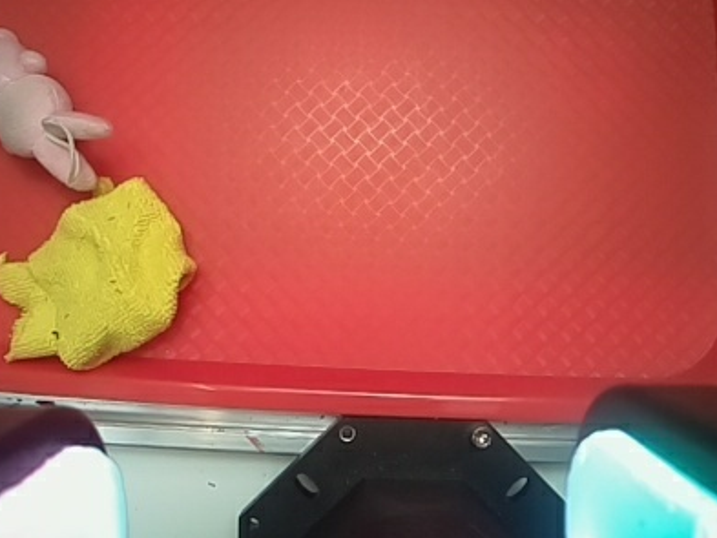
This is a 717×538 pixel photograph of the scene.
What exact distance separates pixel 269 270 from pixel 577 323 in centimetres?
15.6

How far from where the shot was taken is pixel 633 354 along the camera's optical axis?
1.008 feet

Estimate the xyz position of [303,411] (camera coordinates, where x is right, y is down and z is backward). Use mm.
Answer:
(-25, 66, -283)

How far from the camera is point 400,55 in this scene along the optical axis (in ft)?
1.001

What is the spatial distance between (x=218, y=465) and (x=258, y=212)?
130 millimetres

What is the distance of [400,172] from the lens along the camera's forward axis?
0.996ft

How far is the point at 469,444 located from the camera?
0.940 ft

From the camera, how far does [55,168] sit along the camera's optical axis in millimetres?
278

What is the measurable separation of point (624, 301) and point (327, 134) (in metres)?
0.172

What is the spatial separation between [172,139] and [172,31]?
5.8cm

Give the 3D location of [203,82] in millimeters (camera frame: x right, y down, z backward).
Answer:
(-80, -96, -302)

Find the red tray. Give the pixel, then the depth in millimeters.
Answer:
(371, 92), 304 millimeters

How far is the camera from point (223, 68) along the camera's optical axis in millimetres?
302

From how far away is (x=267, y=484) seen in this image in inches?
12.04

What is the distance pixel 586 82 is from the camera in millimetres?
308
